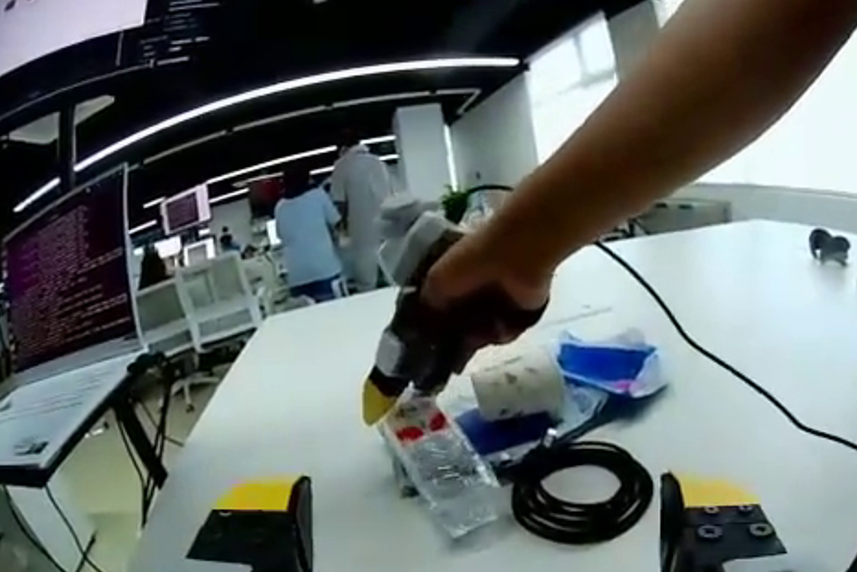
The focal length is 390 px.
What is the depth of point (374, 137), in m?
5.739
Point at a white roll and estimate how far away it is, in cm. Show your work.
Position in the image: (525, 385)
Edge pixels: (477, 397), (560, 376)
Apparent span = √((560 - 477)² + (397 - 376)²) = 86 px
Actual span ≈ 8.4 cm
Depth = focal length · actual span / apparent span = 390 · 8.4 / 86 = 38.1 cm
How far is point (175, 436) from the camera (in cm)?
185.1
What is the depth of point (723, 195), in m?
2.340
